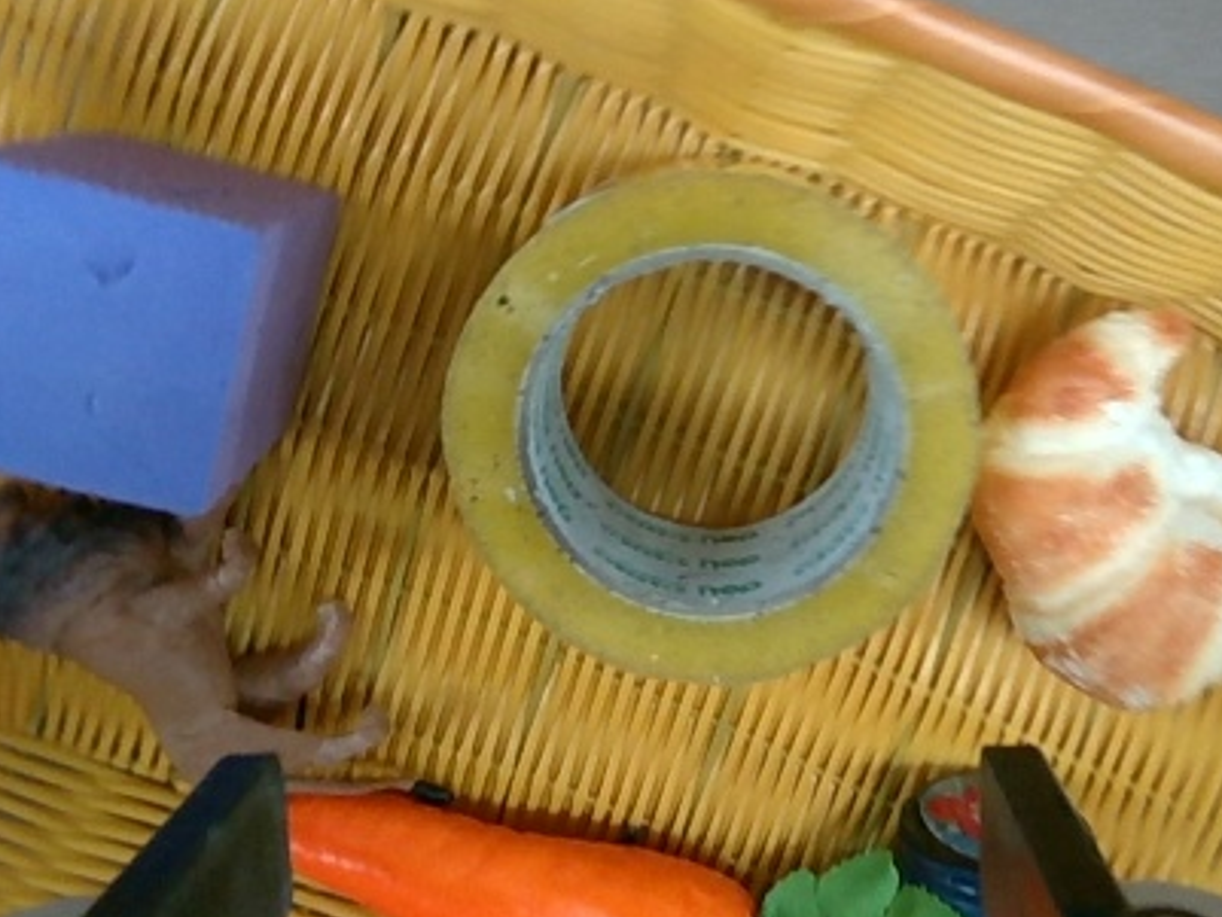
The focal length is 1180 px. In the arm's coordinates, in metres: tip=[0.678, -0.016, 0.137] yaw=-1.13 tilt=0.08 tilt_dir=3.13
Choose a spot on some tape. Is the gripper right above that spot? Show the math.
Tape: pixel (714, 428)
Going straight down, the gripper lands at: (684, 473)
Offset right in the picture ≈ 0.008 m
Offset up in the picture ≈ 0.012 m
Picture right, in the arm's axes = (cos(yaw), sin(yaw)) = (cos(-1.13), sin(-1.13)) = (0.427, -0.904)
Picture up, in the arm's axes = (-sin(yaw), cos(yaw)) = (0.904, 0.427)
Move = offset right * picture right + offset up * picture up = 0.008 * (0.427, -0.904) + 0.012 * (0.904, 0.427) = (0.014, -0.002) m
Target = tip + move = (0.678, -0.016) + (0.014, -0.002) = (0.692, -0.018) m
Distance to move = sqrt(0.014^2 + (-0.002)^2) = 0.014 m
Lined up (within 0.02 m)? 0.014 < 0.02, so yes
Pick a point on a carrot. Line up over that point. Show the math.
Carrot: pixel (528, 903)
Going straight down, the gripper lands at: (684, 473)
Offset right in the picture ≈ -0.038 m
Offset up in the picture ≈ -0.102 m
Picture right, in the arm's axes = (cos(yaw), sin(yaw)) = (cos(-1.13), sin(-1.13)) = (0.427, -0.904)
Picture up, in the arm's axes = (-sin(yaw), cos(yaw)) = (0.904, 0.427)
Move = offset right * picture right + offset up * picture up = -0.038 * (0.427, -0.904) + (-0.102) * (0.904, 0.427) = (-0.108, -0.009) m
Target = tip + move = (0.678, -0.016) + (-0.108, -0.009) = (0.570, -0.025) m
Distance to move = sqrt((-0.108)^2 + (-0.009)^2) = 0.108 m
Lined up to begin with (within 0.02 m)? 0.108 >= 0.02, so no
